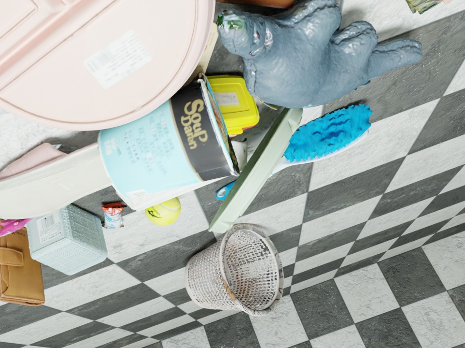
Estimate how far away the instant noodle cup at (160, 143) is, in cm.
45.2
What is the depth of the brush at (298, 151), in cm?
80.7
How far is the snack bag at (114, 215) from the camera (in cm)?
81.7
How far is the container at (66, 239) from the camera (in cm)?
75.8
